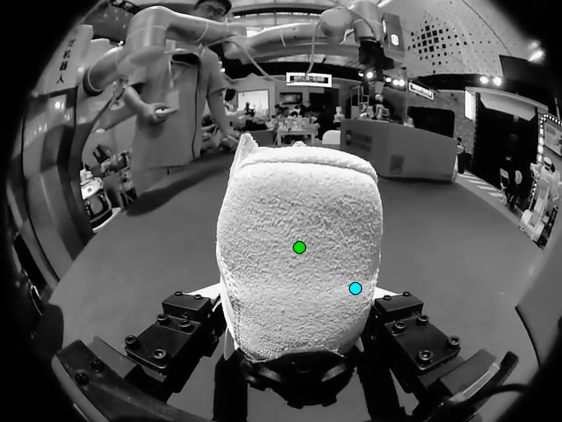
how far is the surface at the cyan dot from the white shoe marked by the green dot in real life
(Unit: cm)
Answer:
Around 2.6cm
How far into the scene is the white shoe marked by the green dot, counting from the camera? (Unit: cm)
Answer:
Around 6.0cm
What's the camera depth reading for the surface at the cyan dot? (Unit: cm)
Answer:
Around 6.1cm
